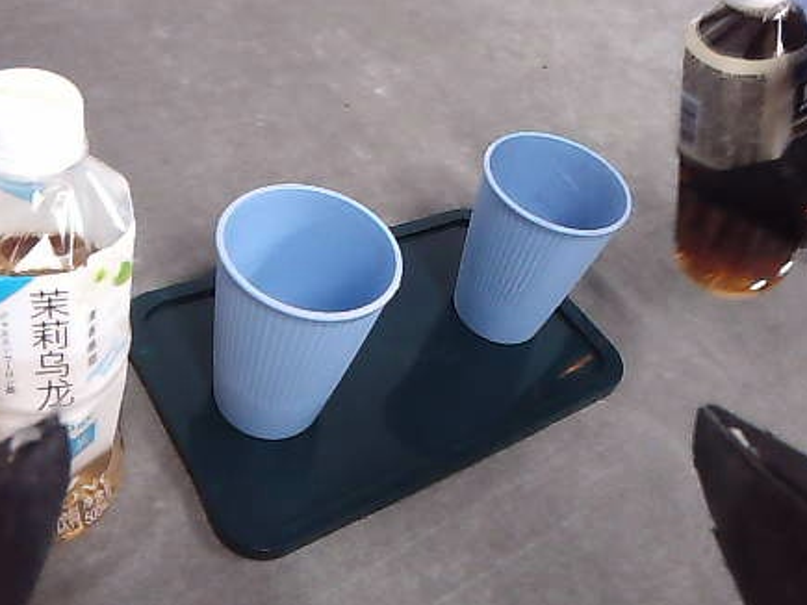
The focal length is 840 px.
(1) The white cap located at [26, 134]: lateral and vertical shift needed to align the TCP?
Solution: 10.2 cm to the left, 1.4 cm up
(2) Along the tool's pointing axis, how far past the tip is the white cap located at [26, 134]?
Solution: 12.7 cm
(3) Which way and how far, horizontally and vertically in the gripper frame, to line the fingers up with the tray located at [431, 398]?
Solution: 2.5 cm to the right, 17.9 cm down
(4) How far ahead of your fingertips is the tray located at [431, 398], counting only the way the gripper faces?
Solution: 30.2 cm
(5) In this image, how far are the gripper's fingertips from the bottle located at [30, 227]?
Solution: 17.0 cm
